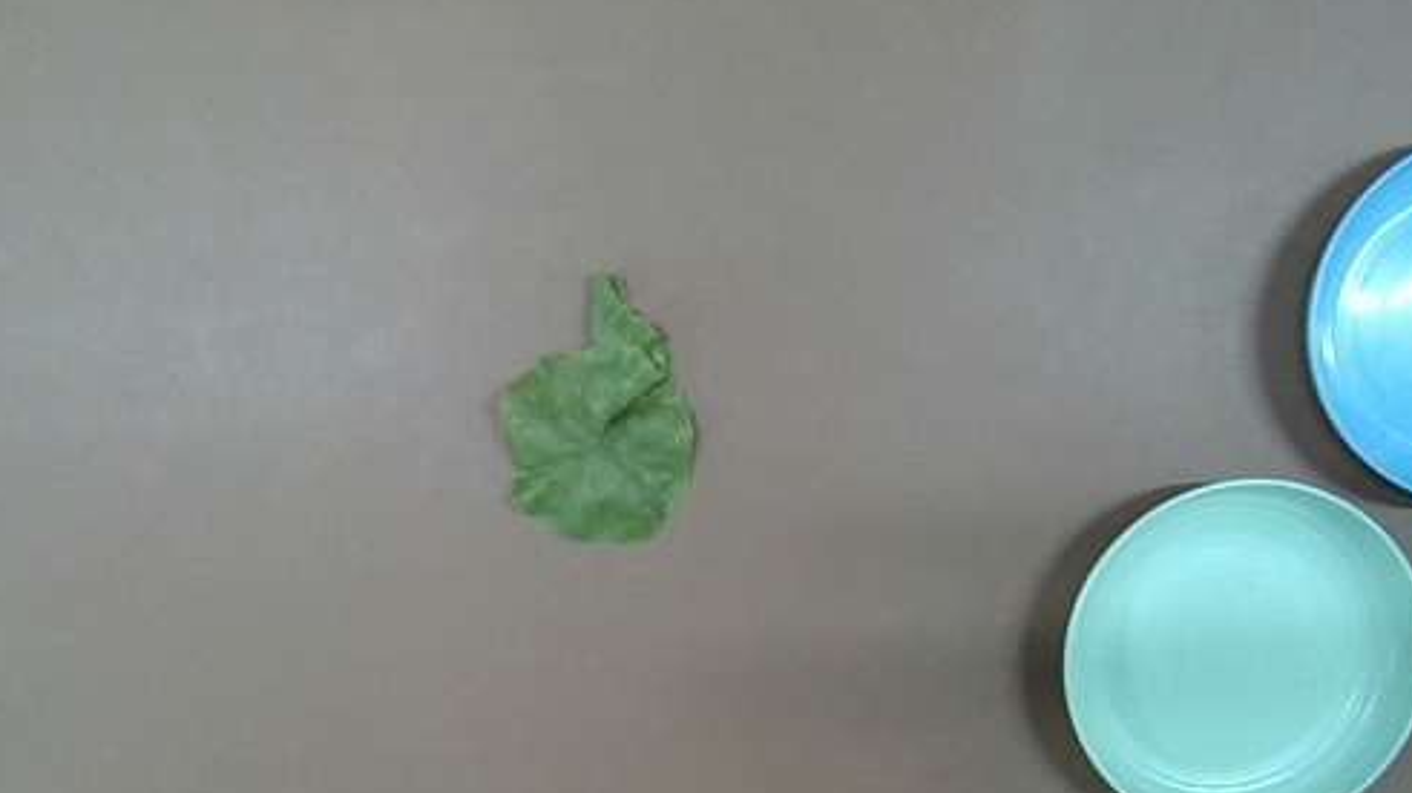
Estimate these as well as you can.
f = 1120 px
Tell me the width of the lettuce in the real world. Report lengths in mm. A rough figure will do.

approx. 106 millimeters

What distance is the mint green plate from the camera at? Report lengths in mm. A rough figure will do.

approx. 617 millimeters

